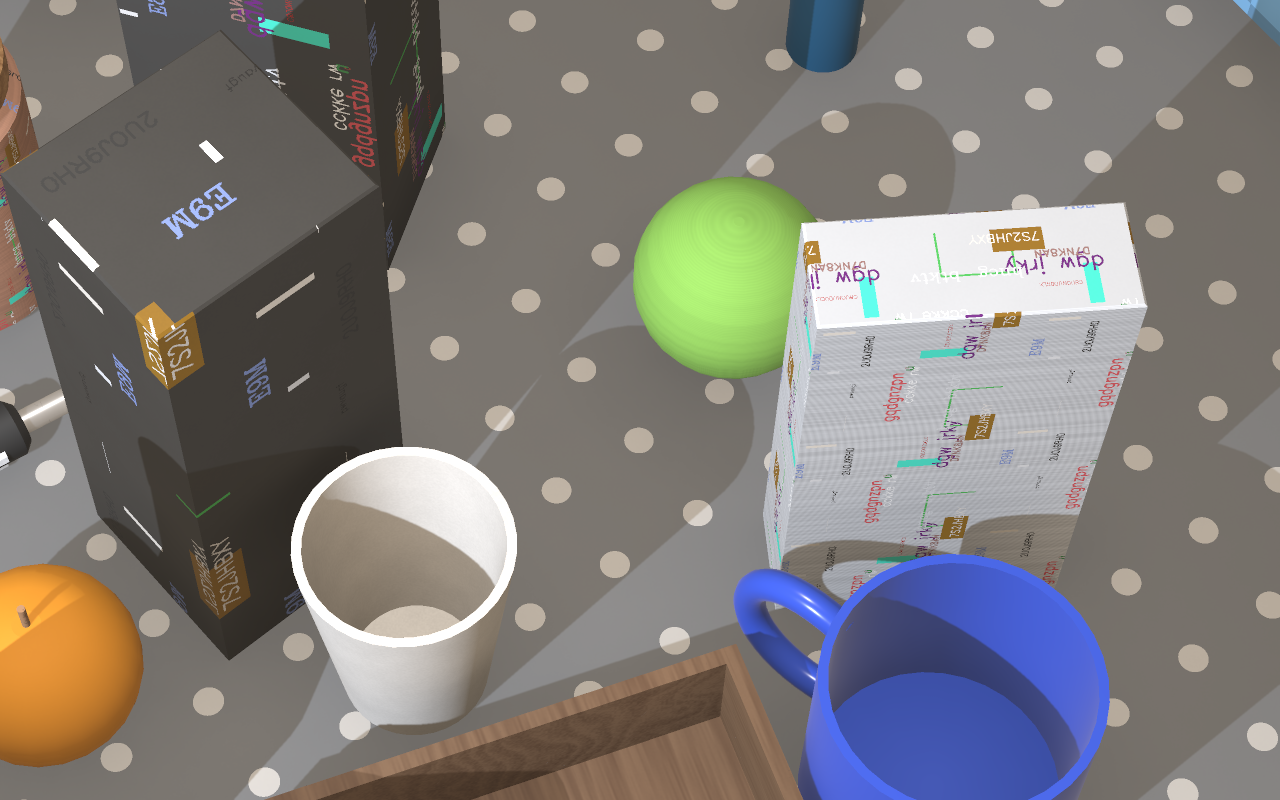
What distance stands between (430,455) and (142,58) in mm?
172

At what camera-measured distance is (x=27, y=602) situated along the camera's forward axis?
0.872 meters

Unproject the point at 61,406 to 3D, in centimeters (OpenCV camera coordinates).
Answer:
(-19.0, 0.2, 95.6)

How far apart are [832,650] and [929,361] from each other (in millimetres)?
95

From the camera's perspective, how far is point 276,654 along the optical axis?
0.927 meters

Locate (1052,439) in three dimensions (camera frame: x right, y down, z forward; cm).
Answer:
(12.1, 1.2, 85.8)

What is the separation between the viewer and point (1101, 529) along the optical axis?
95.8 cm

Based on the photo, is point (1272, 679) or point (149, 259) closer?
point (149, 259)

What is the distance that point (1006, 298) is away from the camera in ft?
2.613

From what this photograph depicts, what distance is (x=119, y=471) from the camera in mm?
885

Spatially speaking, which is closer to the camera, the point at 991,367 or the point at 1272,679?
the point at 991,367

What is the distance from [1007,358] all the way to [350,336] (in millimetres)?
186

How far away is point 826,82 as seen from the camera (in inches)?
41.22

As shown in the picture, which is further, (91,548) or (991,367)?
(91,548)

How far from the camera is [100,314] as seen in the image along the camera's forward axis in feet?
2.585

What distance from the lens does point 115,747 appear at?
2.984 feet

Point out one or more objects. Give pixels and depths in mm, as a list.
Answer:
- box (211, 323): 771 mm

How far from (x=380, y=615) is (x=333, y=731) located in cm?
4.1
